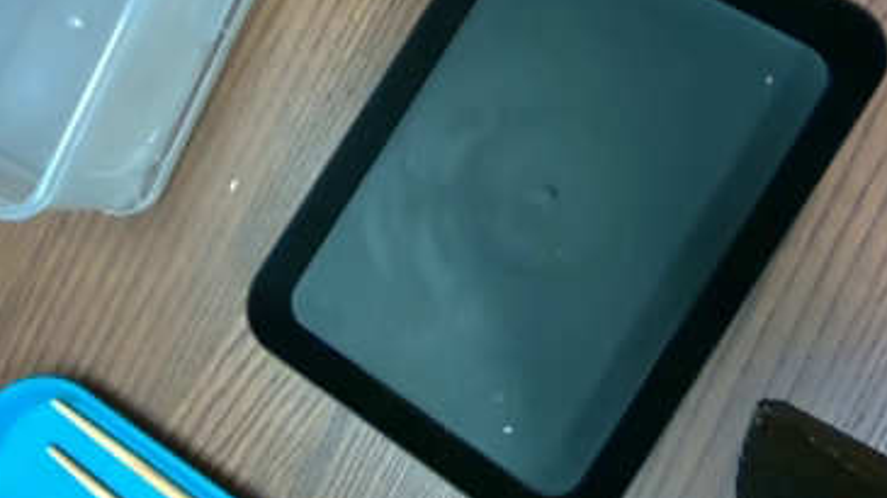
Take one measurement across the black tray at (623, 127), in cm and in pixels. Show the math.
Actual size ≈ 20.0 cm
Edge pixels: (385, 77), (740, 302)
Size in the image = √((740 − 385)² + (302 − 77)²) = 420 px
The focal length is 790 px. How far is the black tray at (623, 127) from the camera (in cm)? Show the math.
Depth = focal length × actual size / size in the image = 790 × 20.0 / 420 = 37.6 cm
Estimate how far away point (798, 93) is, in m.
0.370
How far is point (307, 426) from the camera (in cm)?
39.8
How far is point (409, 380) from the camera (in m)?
0.390
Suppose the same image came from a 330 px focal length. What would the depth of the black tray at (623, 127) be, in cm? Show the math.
Depth = focal length × actual size / size in the image = 330 × 20.0 / 420 = 15.7 cm
